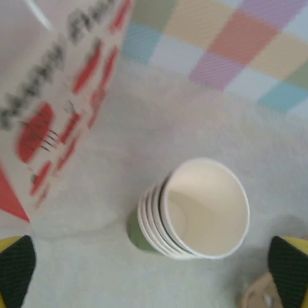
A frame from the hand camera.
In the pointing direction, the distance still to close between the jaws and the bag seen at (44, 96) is nine centimetres.
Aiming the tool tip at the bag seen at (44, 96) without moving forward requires seven centimetres to the left and four centimetres up.
